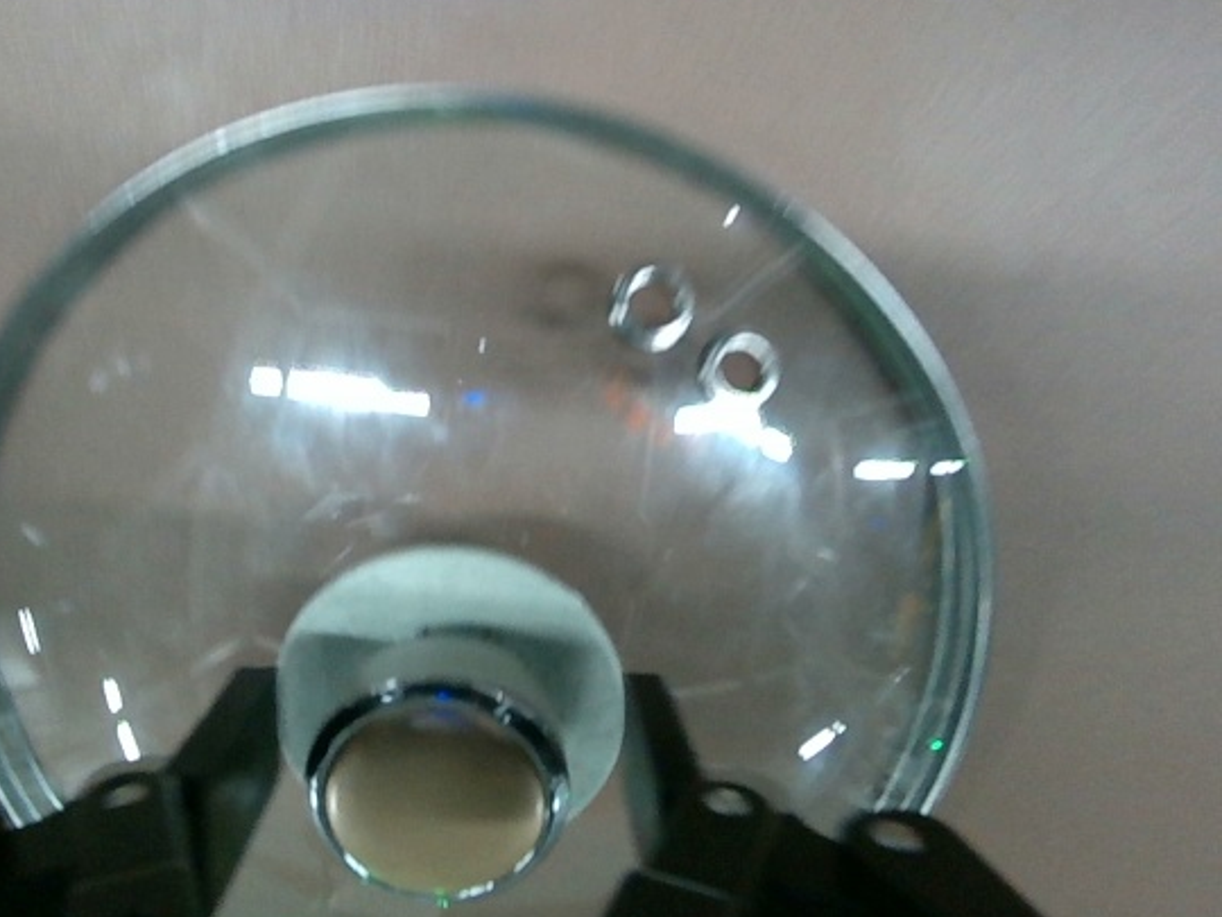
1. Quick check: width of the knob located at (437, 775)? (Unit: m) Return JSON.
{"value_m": 0.059}
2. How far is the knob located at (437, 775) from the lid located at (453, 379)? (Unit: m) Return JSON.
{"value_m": 0.084}
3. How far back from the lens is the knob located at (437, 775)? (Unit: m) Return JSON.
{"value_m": 0.141}
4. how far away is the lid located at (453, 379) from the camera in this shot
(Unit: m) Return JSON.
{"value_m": 0.194}
